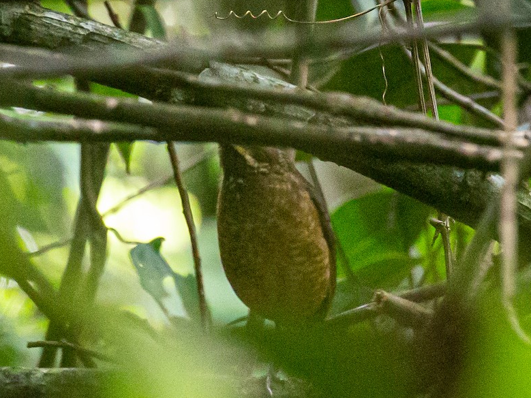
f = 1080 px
Tell me the distance from the viewpoint to pixel (x=493, y=142).
[A] 0.500 m [B] 0.888 m
-> [A] 0.500 m
Tell me the distance from the viewpoint to the brown bird located at (x=275, y=236).
[A] 0.767 m [B] 0.383 m [C] 0.191 m
-> [A] 0.767 m
closer to camera: pixel (x=473, y=146) or the green leaf located at (x=380, y=234)?
[A] the green leaf located at (x=380, y=234) [B] pixel (x=473, y=146)
-> [B] pixel (x=473, y=146)
Depth to pixel (x=286, y=351), please.
[A] 0.510 m [B] 0.788 m
-> [A] 0.510 m
